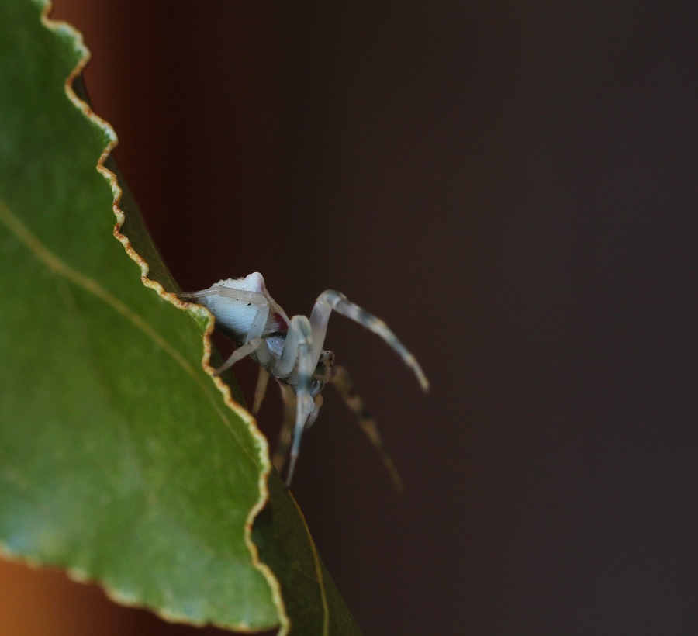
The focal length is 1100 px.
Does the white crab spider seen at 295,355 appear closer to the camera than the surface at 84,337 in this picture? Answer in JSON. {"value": false}
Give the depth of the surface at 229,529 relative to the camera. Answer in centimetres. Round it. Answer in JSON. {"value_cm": 3}
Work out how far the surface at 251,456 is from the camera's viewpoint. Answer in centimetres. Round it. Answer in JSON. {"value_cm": 3}
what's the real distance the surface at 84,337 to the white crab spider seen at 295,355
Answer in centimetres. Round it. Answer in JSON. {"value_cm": 2}
